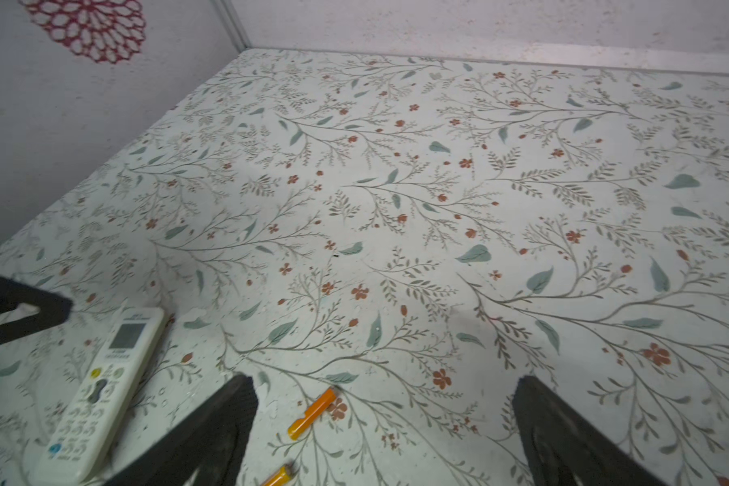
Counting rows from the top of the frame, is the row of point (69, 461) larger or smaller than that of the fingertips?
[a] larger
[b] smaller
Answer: a
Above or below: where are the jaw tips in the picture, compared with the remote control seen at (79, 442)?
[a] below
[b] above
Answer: b
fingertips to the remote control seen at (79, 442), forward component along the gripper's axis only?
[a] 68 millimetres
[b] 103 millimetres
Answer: a
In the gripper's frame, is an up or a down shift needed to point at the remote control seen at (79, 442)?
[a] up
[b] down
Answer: b
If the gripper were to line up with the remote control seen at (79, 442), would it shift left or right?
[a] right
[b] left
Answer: b
